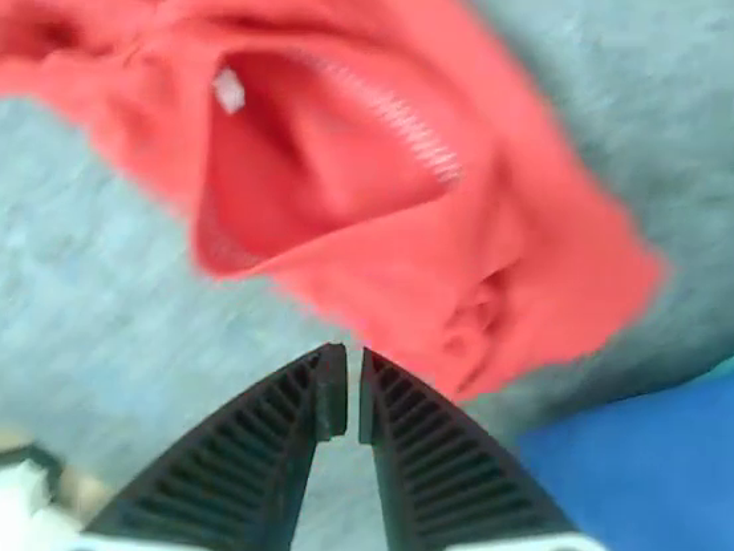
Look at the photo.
camera-to-surface at (564, 426) distance: 0.195 metres.
the surface at (101, 97) observed depth: 0.168 metres.
how much farther the surface at (49, 329) is than the surface at (129, 187): 0.030 metres.
farther from lens, the surface at (603, 80) or the surface at (258, 312): The surface at (258, 312).
